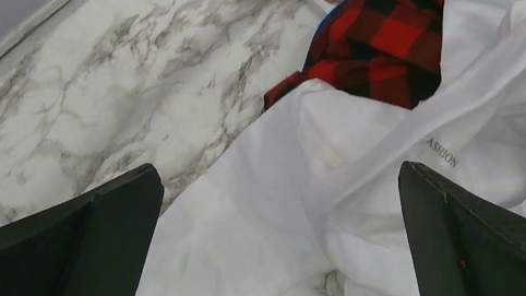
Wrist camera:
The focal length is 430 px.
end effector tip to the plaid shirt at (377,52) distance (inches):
10.8
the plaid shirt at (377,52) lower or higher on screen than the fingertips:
higher
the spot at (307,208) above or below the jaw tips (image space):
below
